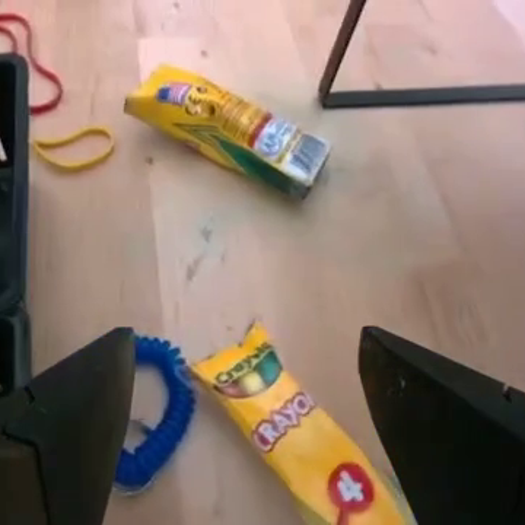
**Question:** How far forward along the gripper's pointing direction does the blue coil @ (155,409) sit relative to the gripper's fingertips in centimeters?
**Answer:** That'd be 4.9cm.

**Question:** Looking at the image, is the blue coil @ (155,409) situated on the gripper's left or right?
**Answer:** The answer is left.

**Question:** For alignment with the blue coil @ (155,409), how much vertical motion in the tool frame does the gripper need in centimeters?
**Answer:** 5.6cm down relative to the gripper axis.

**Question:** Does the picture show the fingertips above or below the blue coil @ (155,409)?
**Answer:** In the picture, the fingertips are above the blue coil @ (155,409).

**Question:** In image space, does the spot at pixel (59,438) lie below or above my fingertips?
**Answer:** The spot at pixel (59,438) appears below the fingertips in the image.

